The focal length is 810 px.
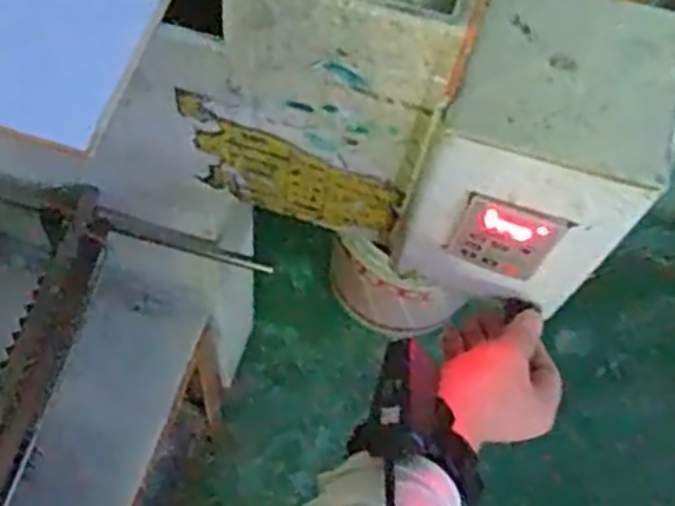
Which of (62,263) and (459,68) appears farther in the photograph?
(62,263)

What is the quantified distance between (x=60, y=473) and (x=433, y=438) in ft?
1.829

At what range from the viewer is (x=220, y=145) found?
0.616 metres

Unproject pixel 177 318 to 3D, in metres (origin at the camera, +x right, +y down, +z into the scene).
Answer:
(-0.193, 0.078, 0.958)

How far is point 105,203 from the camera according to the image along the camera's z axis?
781 mm

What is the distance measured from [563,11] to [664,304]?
1242mm

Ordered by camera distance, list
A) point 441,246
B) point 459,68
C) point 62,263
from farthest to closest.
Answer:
point 62,263 → point 441,246 → point 459,68

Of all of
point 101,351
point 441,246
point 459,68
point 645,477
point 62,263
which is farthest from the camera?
point 645,477

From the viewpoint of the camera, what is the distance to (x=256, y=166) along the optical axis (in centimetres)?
62.7

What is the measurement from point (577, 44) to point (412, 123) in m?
0.108

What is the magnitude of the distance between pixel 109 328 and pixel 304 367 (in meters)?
0.605

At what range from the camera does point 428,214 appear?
0.573m

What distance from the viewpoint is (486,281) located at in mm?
631

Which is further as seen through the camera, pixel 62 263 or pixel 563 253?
pixel 62 263

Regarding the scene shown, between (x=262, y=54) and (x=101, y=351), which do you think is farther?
(x=101, y=351)

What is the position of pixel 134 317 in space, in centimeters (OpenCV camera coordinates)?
(-24.4, 7.7, 95.1)

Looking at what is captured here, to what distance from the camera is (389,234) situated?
655 mm

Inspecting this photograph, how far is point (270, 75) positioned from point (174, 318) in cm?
50.2

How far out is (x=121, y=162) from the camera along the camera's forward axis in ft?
2.337

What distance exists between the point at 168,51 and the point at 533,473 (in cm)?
127.3

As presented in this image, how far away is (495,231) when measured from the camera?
1.829ft

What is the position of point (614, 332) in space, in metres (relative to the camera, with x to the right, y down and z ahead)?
(0.516, 0.147, 1.673)

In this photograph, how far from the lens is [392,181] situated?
1.945 feet
